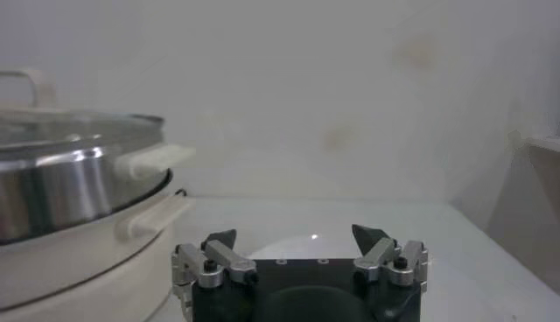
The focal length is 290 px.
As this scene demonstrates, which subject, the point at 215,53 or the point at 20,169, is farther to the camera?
the point at 215,53

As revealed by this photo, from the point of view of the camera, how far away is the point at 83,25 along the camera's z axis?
0.609 m

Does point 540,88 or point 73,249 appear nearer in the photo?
point 73,249

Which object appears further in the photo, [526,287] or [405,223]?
[405,223]

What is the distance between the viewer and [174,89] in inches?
24.73

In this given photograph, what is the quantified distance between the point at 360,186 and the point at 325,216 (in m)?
0.128

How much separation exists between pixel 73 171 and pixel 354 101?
511 millimetres

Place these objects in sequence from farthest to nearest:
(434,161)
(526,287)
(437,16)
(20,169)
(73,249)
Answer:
(434,161) → (437,16) → (526,287) → (73,249) → (20,169)

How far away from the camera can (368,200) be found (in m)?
0.657

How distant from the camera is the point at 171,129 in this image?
65.3 centimetres

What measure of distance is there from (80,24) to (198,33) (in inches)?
10.13

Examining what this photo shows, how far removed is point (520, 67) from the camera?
1.862 ft

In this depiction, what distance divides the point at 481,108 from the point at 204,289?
66.3cm

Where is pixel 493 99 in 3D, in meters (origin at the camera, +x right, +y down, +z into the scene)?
(0.432, -0.137, 0.586)

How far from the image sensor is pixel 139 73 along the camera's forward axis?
62.5cm

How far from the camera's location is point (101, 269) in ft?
0.889

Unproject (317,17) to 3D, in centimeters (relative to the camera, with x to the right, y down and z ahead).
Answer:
(6.9, -29.6, 56.9)

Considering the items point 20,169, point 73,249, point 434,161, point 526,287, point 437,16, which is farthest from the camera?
point 434,161

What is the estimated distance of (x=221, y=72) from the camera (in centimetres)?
61.1

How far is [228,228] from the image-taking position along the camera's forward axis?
0.541 metres

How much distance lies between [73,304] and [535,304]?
514 millimetres

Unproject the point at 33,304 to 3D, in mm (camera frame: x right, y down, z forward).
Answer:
(-208, 116, 240)

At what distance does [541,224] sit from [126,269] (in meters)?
0.824
